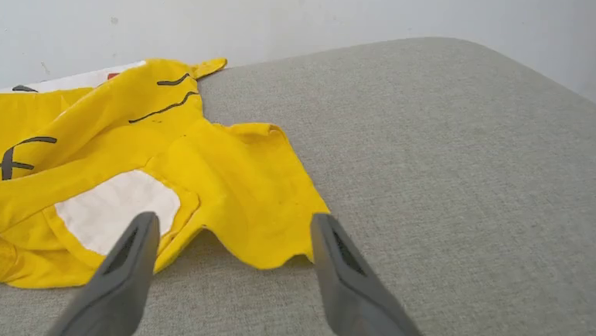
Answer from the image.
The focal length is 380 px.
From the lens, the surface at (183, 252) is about 0.199 m away.
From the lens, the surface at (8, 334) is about 0.163 m away.
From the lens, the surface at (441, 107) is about 0.320 m away.
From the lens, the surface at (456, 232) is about 0.213 m away.
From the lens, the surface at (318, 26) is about 0.587 m away.
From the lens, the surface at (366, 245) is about 0.206 m away.
